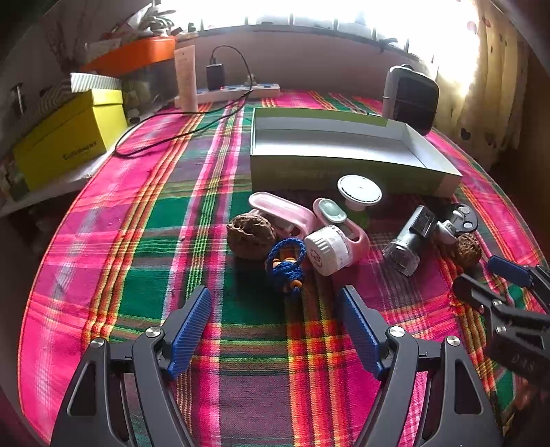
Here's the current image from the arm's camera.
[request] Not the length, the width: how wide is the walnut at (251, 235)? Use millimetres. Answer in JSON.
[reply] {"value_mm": 30}
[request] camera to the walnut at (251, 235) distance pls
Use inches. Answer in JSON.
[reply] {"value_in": 4.8}
